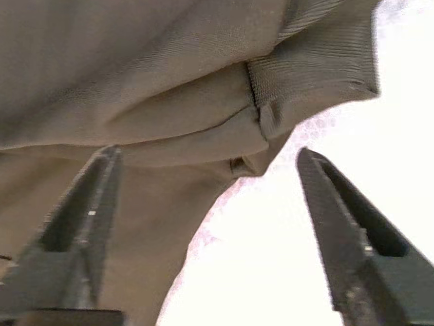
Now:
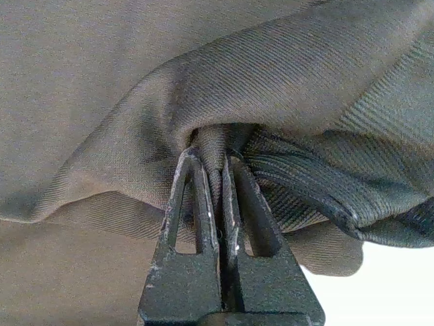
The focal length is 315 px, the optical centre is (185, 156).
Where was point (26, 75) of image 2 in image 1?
[16, 44]
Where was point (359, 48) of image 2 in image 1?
out of view
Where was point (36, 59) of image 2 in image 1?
[21, 30]
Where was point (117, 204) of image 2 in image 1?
[92, 133]
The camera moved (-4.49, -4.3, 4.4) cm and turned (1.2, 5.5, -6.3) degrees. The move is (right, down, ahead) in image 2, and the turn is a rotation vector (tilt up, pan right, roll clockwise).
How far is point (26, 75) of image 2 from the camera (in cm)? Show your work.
In image 1: (16, 44)
Lens distortion: small
With the camera's turn undone = (16, 44) rotated by (-1.2, -5.5, 6.3) degrees = (-10, 25)
Disparity in y = 25 - 75 = -50 px
Pixels from centre = 25 - 156 = -131 px
Depth = (focal length · move down - pixels from centre · move ahead) / disparity = (315 · (-4.3) - (-131) · 4.4) / (-50) = (-1354.5 - (-576.4)) / (-50) = -778.1 / (-50) = 15.6 cm
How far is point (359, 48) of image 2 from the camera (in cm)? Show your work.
In image 1: out of view, so can't triangulate
Depth ≈ 10.5 cm
